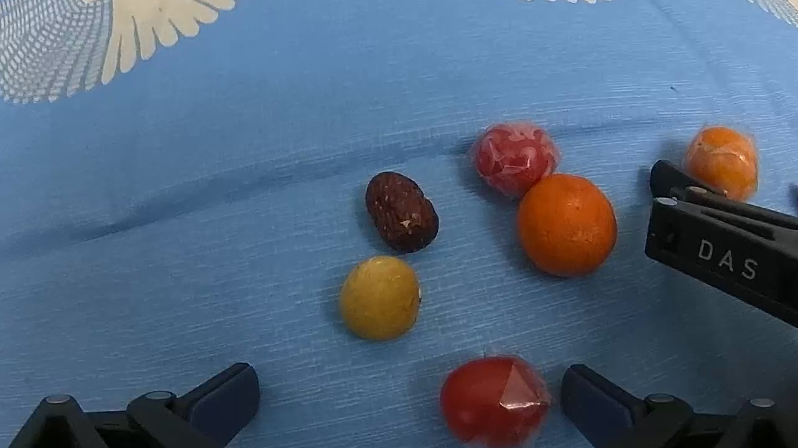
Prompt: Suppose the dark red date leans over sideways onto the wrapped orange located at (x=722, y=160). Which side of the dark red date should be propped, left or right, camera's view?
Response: right

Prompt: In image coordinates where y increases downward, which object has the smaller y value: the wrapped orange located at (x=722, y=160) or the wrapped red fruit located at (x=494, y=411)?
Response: the wrapped orange

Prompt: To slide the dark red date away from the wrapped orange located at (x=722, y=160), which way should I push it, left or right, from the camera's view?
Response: left

